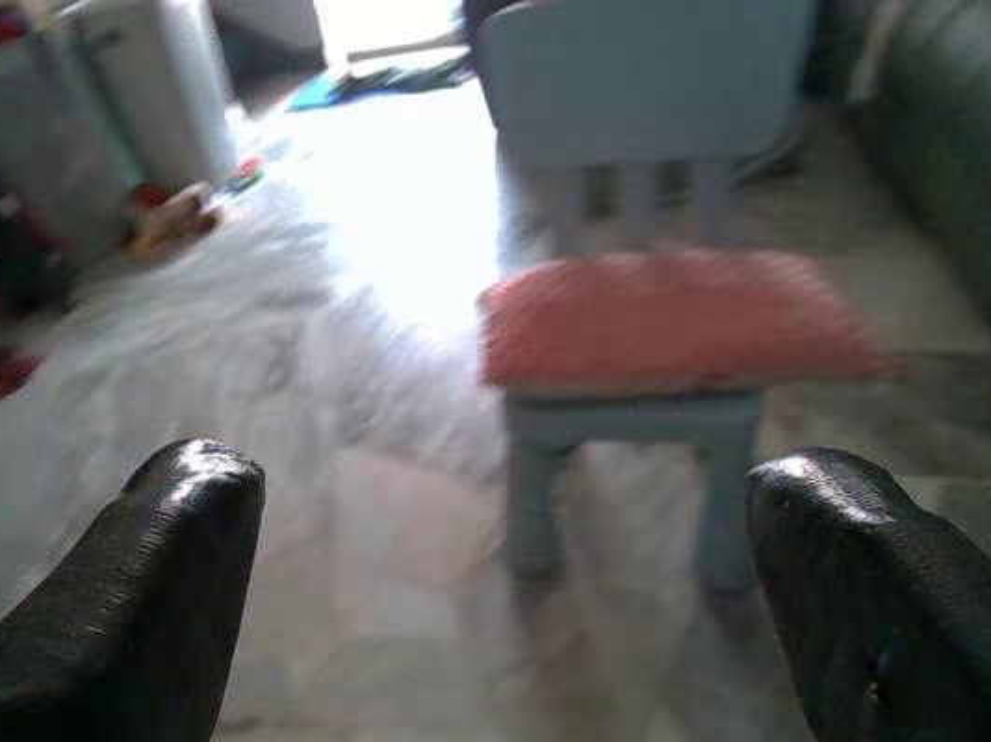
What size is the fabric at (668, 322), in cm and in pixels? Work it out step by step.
Real size: about 40.4 cm
Edges: (486, 330), (853, 315)
Size in pixels = sqrt((853 - 486)^2 + (330 - 315)^2) = 367 px
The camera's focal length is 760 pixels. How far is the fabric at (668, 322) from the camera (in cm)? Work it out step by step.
Depth = focal length * real size / size in pixels = 760 * 40.4 / 367 = 83.7 cm
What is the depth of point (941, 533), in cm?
7.6
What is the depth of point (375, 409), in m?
1.389
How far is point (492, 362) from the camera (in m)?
0.840
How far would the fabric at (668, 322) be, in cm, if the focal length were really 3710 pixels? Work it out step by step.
Depth = focal length * real size / size in pixels = 3710 * 40.4 / 367 = 408.4 cm
